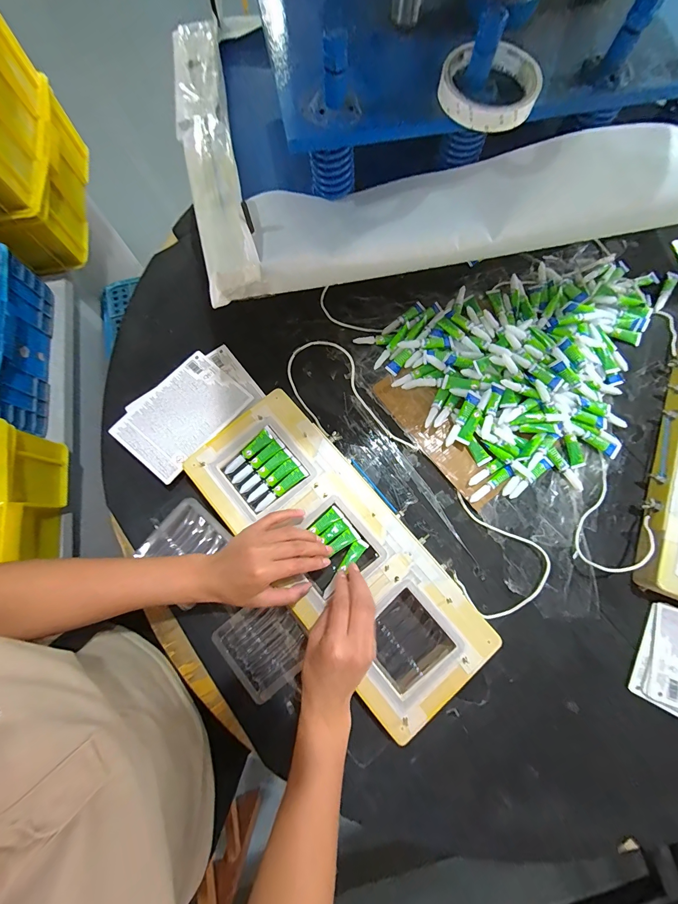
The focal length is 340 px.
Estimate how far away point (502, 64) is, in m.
0.306
